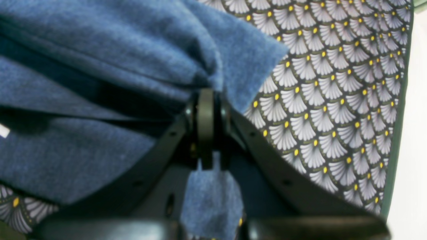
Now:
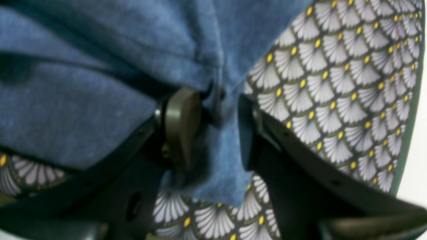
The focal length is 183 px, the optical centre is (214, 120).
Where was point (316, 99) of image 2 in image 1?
[299, 138]
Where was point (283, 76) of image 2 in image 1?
[269, 119]
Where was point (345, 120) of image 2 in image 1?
[328, 155]
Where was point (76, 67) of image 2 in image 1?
[89, 120]
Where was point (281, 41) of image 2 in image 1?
[265, 90]
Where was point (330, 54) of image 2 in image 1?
[309, 97]
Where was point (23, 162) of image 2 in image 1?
[35, 203]
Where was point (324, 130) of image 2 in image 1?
[309, 166]
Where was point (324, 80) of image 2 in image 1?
[306, 120]
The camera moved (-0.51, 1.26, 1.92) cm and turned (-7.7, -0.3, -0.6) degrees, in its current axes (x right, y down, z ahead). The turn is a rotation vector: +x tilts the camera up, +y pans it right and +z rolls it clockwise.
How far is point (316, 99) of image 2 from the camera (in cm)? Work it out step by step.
Match in image 1: (299, 138)
Lens distortion: small
Corrected for the turn = (299, 138) rotated by (7.7, 0.3, 0.6) degrees = (300, 114)
Parallax in x = 300 - 316 = -16 px
Pixels from centre = 300 - 214 = 86 px
Depth = (focal length * move right - pixels from centre * move ahead) / parallax = (183 * (-0.51) - 86 * 1.92) / (-16) = (-93.33 - 165.12) / (-16) = -258.45 / (-16) = 16.2 cm
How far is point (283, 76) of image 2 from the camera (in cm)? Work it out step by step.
Match in image 1: (269, 119)
Lens distortion: small
Corrected for the turn = (269, 119) rotated by (7.7, 0.3, 0.6) degrees = (271, 95)
Parallax in y = 95 - 76 = 19 px
Pixels from centre = 95 - 120 = -25 px
Depth = (focal length * move down - pixels from centre * move ahead) / parallax = (183 * 1.26 - (-25) * 1.92) / 19 = (230.58 - (-48)) / 19 = 278.58 / 19 = 14.7 cm
